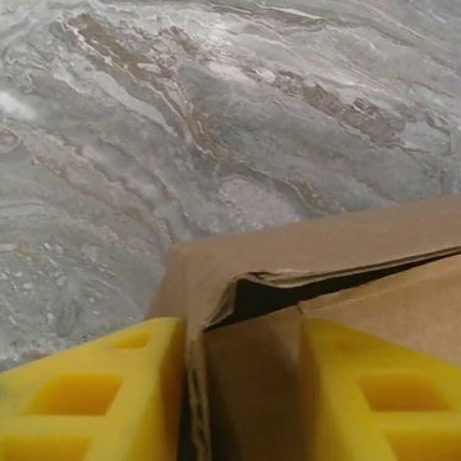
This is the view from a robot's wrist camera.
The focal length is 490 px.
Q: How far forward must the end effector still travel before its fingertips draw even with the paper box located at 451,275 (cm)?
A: 3.1 cm.
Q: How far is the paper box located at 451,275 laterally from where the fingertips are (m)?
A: Right 0.054 m.
